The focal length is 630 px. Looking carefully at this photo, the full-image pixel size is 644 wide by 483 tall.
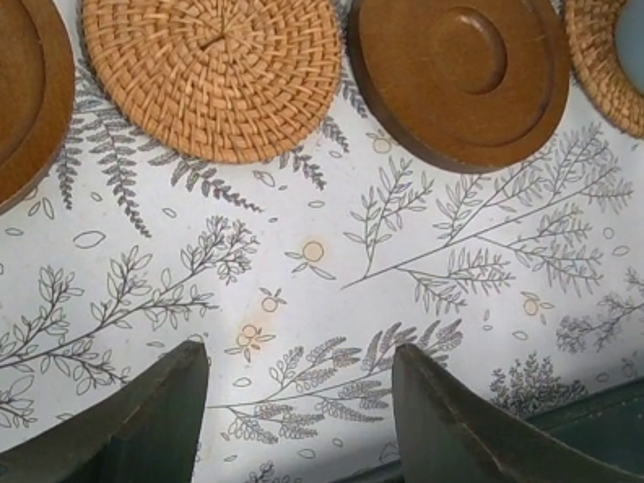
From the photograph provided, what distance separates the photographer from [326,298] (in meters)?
0.246

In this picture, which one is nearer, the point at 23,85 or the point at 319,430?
the point at 23,85

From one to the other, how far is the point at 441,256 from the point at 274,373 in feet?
0.291

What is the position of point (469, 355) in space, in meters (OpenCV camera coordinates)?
(0.063, 0.049, 0.267)

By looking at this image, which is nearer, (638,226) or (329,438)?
(329,438)

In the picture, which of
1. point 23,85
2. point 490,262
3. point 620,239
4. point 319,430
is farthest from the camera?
point 620,239

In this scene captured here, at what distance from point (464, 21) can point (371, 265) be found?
0.393 ft

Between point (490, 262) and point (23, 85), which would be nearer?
point (23, 85)

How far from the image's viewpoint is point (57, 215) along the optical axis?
8.40 inches

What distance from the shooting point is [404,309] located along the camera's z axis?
0.850 ft

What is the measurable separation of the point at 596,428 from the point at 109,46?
0.854 feet

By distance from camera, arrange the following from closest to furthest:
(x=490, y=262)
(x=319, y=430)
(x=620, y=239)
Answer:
1. (x=319, y=430)
2. (x=490, y=262)
3. (x=620, y=239)

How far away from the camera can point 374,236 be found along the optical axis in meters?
0.259

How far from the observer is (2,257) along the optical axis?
0.205 meters

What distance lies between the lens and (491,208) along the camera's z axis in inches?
11.18

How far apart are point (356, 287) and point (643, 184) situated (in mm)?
172

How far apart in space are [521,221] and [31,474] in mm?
253

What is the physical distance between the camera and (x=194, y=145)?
230mm

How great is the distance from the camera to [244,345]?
23.1cm

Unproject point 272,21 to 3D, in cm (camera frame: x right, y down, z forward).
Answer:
(-1.9, -8.5, 25.0)

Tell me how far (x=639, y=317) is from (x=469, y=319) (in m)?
0.101

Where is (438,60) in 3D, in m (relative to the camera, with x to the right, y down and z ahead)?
(0.050, -0.078, 0.278)

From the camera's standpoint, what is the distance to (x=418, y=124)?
0.866 ft
